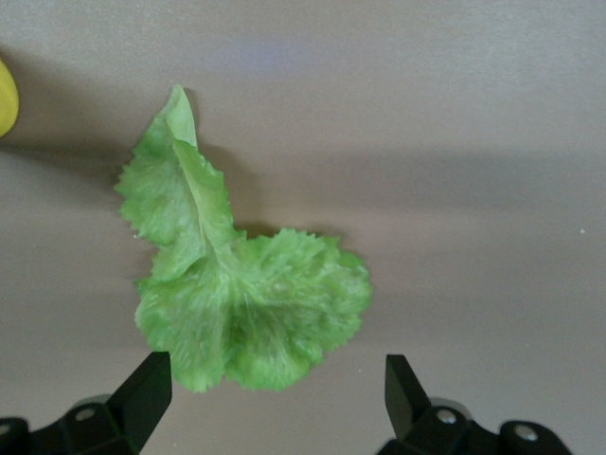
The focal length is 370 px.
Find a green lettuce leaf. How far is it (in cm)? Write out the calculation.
Location: (244, 310)
Opposite edges: (120, 177), (316, 364)
Apparent size = √((316 - 120)² + (364 - 177)²) = 271 px
Physical size ≈ 14.8 cm
Distance from the camera = focal length × physical size / apparent size = 370 × 14.8 / 271 = 20.2 cm
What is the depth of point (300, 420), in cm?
24.3
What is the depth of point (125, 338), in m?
0.213
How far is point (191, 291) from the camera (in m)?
0.187
